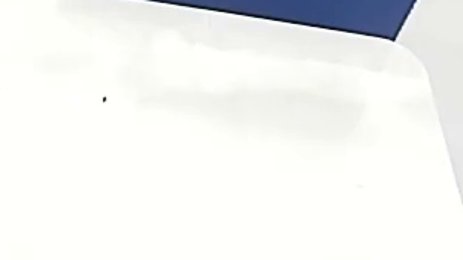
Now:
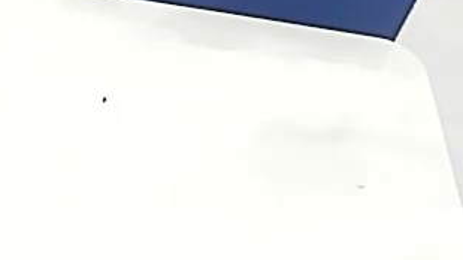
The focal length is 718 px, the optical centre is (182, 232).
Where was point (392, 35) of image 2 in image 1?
[392, 35]
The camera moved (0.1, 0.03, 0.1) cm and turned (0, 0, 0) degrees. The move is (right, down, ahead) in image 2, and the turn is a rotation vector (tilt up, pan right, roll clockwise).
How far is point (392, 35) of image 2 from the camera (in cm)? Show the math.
In image 1: (392, 35)
Lens distortion: small
Corrected for the turn = (392, 35) rotated by (0, 0, 0) degrees = (392, 35)
Disparity in x = 392 − 392 = 0 px, too small to triangulate
Depth by eye ≈ 89.6 cm
